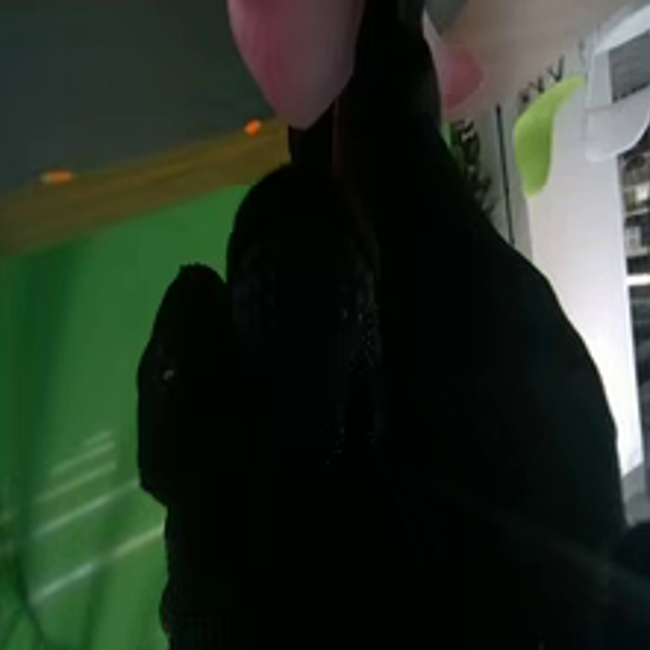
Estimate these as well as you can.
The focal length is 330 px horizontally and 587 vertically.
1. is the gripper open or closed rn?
Can't tell, the middle of the view is just a black silhouette.
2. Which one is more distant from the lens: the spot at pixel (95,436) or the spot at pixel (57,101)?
The spot at pixel (95,436).
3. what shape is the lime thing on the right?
It's elongated and curved, like a leaf or petal.
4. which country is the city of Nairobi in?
Kenya
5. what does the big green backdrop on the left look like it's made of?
fabric or plastic sheet, by the look of it
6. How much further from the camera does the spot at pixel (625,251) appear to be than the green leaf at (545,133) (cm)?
43.4 cm.
